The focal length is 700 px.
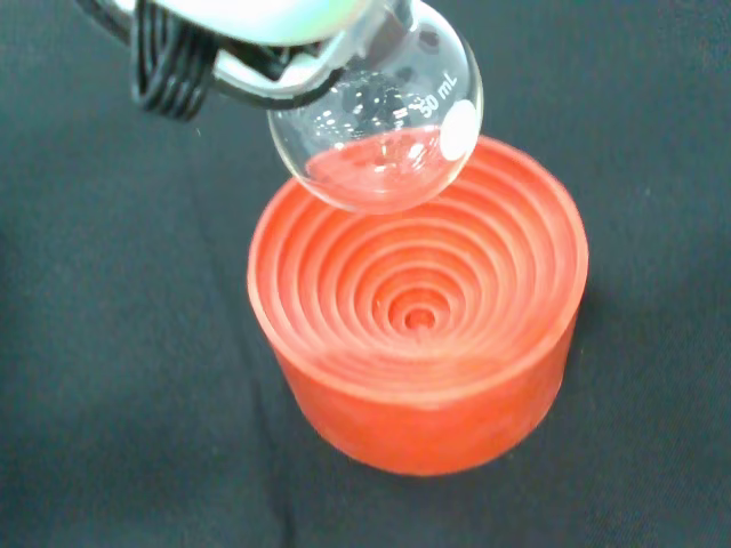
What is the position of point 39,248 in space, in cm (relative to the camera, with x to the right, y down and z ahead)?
(-13.1, -1.1, 28.1)

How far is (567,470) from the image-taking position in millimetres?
207

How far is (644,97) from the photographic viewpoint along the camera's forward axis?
293 millimetres

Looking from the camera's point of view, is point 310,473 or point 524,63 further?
point 524,63

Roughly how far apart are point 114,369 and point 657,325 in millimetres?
184

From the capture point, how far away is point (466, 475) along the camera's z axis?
20.9cm

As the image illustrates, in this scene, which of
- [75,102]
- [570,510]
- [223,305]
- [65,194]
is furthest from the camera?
[75,102]

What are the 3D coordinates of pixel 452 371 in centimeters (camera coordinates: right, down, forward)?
(2.2, 2.6, 18.4)

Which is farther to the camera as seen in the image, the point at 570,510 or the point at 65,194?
the point at 65,194

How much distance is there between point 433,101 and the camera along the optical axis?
0.526ft

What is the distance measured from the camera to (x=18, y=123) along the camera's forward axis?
0.328m

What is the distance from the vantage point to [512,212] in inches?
8.16

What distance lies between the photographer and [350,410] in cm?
18.3

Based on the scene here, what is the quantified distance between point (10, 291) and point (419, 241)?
6.36 inches

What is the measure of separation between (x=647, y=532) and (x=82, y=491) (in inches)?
6.62

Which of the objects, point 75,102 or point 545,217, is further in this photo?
point 75,102

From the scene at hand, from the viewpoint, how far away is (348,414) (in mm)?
186

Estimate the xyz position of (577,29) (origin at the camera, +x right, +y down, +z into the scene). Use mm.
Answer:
(96, -113, 324)

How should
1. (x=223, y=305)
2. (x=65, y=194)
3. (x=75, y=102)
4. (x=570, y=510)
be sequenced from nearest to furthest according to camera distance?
(x=570, y=510) < (x=223, y=305) < (x=65, y=194) < (x=75, y=102)

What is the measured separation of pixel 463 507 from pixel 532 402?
0.038 m

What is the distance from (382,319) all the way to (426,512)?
0.191ft

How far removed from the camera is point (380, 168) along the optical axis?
0.165m

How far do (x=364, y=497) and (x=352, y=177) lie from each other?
0.326 ft
